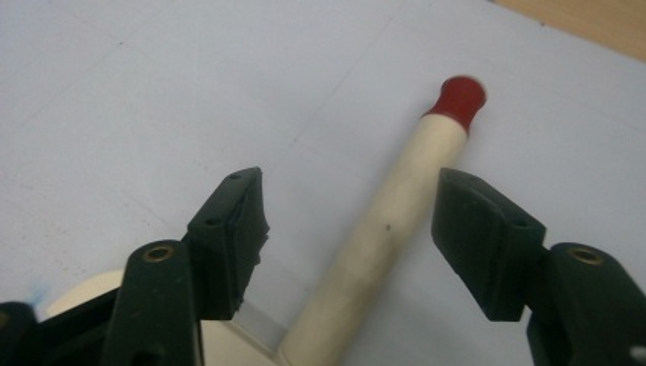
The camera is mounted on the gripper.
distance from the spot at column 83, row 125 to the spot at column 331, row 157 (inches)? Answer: 5 inches.
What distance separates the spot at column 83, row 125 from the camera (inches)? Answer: 7 inches.
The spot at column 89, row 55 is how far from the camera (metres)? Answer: 0.19 metres.
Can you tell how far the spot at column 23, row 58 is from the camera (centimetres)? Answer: 18 centimetres.
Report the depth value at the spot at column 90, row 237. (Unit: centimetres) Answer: 14 centimetres.
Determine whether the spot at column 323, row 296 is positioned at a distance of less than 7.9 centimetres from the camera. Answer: No.
